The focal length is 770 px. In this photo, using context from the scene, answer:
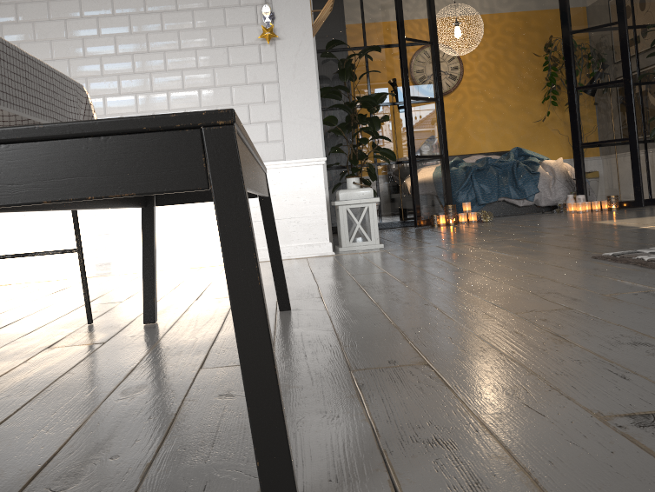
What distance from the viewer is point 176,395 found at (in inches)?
57.8

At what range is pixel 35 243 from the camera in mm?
4608

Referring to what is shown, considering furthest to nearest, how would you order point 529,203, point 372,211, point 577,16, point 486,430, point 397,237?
1. point 529,203
2. point 577,16
3. point 397,237
4. point 372,211
5. point 486,430

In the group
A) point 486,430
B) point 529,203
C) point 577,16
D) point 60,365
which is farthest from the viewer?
point 529,203

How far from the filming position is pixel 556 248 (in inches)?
152

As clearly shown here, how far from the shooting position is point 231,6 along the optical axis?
457 cm

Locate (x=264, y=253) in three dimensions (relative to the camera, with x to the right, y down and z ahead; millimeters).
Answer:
(-382, 42, 4672)

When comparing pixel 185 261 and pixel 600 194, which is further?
pixel 600 194

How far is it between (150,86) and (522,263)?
99.2 inches

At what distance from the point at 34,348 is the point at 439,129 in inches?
227

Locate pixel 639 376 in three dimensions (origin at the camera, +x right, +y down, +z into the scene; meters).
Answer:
(0.53, 0.22, 1.32)

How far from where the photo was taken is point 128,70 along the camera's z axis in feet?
14.9

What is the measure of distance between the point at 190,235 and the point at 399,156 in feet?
10.9

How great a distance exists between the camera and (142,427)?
1.28 metres

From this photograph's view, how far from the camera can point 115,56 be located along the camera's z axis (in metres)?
4.55

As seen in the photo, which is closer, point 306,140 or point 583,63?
point 306,140

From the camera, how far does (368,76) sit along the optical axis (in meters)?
7.42

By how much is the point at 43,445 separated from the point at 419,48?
6504 mm

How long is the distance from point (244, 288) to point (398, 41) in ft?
21.2

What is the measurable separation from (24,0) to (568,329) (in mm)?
3968

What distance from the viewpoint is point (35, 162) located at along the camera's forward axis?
0.86 meters

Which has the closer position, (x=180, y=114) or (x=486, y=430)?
(x=180, y=114)

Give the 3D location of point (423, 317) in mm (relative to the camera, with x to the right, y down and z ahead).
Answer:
(260, 193, 2110)
